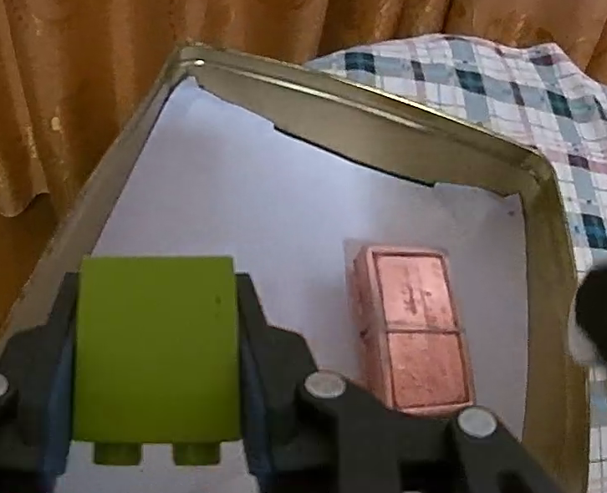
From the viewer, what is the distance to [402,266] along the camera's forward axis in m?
0.212

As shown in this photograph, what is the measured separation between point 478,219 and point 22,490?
23.6cm

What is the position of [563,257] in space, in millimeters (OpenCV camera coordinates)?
(118, 10, 208)

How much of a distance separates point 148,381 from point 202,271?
0.025m

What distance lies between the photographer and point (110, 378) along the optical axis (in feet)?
0.294

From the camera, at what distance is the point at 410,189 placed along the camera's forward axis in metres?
0.260

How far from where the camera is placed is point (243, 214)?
0.221 metres

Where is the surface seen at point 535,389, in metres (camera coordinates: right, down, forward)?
(0.103, 0.063, 0.199)

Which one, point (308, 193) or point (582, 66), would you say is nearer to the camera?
point (308, 193)

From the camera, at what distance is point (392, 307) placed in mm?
200

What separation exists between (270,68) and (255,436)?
0.612 feet

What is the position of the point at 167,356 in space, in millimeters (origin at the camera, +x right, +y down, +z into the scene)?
(-25, 22, 95)

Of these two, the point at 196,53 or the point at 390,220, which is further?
the point at 390,220

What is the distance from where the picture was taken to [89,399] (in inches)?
3.45

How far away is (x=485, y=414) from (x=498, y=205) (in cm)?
19.4

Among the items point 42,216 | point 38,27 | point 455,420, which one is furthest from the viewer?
point 42,216

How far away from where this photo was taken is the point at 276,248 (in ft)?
0.714

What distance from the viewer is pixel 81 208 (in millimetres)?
163

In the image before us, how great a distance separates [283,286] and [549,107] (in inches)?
10.11

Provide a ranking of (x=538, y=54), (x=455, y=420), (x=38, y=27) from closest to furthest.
(x=455, y=420) → (x=538, y=54) → (x=38, y=27)

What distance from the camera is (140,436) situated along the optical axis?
8.9 cm

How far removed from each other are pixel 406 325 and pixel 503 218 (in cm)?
9.7

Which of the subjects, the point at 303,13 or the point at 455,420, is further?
the point at 303,13
